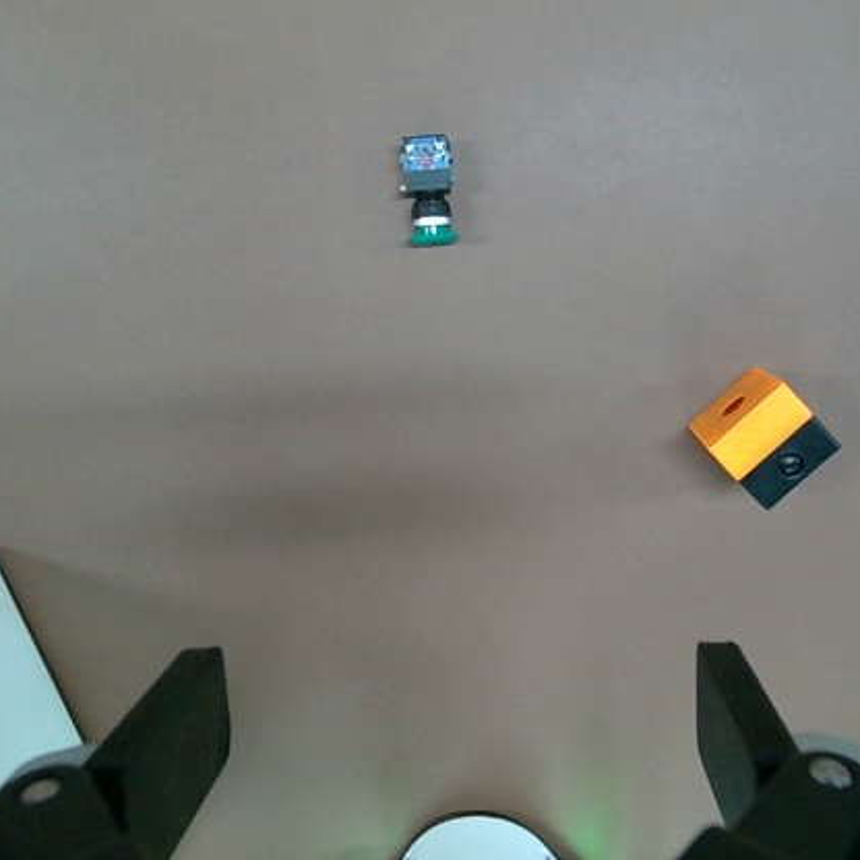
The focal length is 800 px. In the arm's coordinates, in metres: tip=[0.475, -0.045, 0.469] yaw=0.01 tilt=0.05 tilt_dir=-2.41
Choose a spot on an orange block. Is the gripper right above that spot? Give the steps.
Orange block: at (755, 414)
Going straight down, the gripper lands at: (518, 352)
Error right in the image ≈ 0.168 m
Error up in the image ≈ -0.036 m
Image right, in the arm's axes = (cos(yaw), sin(yaw)) = (cos(0.01), sin(0.01)) = (1.000, 0.010)
Image up, in the arm's axes = (-sin(yaw), cos(yaw)) = (-0.010, 1.000)
Move = error right × image right + error up × image up = 0.168 × (1.000, 0.010) + (-0.036) × (-0.010, 1.000) = (0.168, -0.034) m
Target = tip + move = (0.475, -0.045) + (0.168, -0.034) = (0.643, -0.079) m
Distance to move = √(0.168² + (-0.034)²) = 0.171 m
Lined up (within 0.02 m)? 0.171 ≥ 0.02, so no
